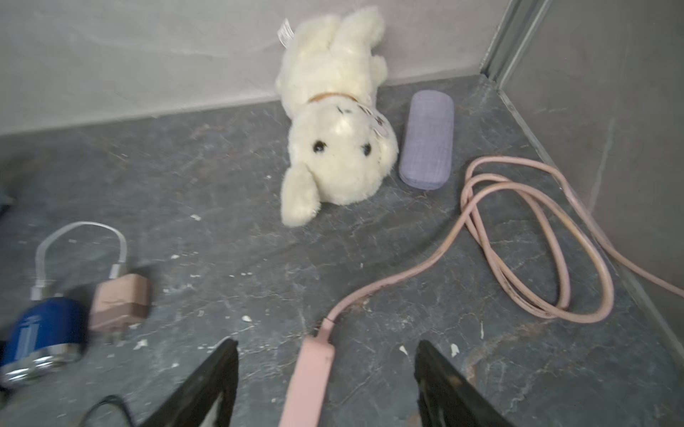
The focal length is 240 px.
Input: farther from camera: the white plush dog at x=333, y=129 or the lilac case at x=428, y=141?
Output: the lilac case
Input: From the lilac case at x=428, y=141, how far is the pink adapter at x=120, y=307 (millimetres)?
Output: around 390 millimetres
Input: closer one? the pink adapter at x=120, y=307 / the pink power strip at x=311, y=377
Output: the pink power strip
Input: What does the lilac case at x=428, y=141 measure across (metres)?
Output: around 0.06 metres
